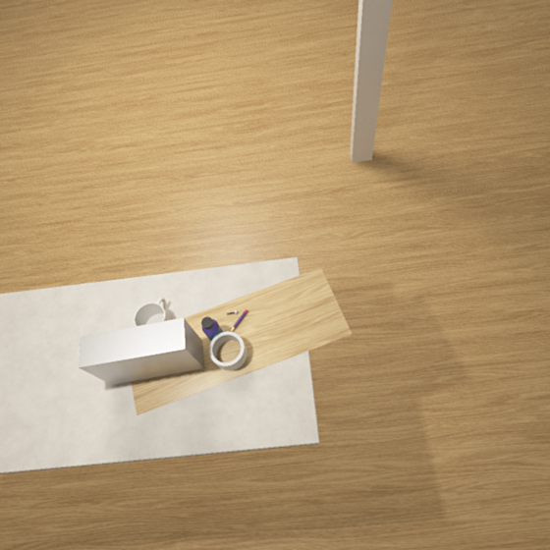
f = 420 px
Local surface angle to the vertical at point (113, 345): 90°
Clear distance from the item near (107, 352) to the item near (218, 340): 2.7cm
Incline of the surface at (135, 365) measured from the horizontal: 90°
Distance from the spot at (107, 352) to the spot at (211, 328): 25.2cm
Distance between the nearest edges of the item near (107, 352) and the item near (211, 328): 1.8cm
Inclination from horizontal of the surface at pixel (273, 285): 1°
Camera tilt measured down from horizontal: 62°
